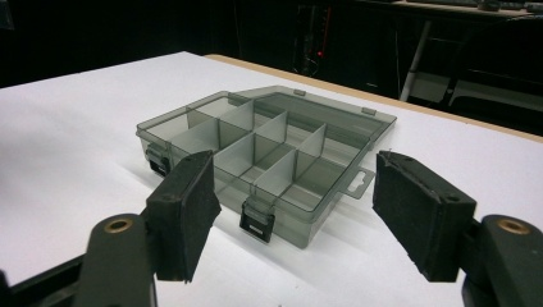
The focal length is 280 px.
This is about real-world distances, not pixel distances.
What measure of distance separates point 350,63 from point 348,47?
92 mm

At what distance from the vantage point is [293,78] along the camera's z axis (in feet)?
1.908

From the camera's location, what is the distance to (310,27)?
1678 mm

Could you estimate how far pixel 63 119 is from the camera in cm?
35.9

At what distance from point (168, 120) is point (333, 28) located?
1658 mm

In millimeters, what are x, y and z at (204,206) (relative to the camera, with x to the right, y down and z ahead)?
(-21, 17, 88)

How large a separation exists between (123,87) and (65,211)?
0.289 m

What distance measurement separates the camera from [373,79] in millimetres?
1738

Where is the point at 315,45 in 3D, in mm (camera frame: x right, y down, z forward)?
(277, -669, 1727)

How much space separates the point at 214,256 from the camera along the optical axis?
20.2 cm

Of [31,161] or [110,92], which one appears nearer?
[31,161]

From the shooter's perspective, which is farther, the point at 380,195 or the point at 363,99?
the point at 363,99

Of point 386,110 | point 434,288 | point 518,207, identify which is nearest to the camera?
point 434,288

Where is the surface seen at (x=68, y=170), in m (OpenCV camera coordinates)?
(-0.200, 0.018, 0.273)

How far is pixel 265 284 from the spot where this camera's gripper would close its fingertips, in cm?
11.1

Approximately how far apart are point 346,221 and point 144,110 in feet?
1.026

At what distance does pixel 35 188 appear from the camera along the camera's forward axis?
24.9 cm

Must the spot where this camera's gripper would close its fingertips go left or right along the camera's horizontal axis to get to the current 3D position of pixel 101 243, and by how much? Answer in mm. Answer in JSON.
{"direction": "left", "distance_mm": 45}

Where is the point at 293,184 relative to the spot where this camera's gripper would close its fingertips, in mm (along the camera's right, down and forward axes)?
(13, 24, 158)

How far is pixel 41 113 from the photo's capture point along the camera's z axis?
371 millimetres

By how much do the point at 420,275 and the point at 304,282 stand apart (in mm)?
85

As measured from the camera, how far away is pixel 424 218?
7.4cm

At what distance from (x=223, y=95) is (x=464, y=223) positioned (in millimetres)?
324

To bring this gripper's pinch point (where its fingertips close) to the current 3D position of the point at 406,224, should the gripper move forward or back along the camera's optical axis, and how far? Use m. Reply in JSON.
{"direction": "back", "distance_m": 0.029}

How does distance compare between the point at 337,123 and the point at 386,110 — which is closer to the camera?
the point at 337,123

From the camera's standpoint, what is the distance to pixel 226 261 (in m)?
0.200

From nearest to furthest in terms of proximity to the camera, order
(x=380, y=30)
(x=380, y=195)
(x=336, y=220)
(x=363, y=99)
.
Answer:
(x=380, y=195)
(x=336, y=220)
(x=363, y=99)
(x=380, y=30)
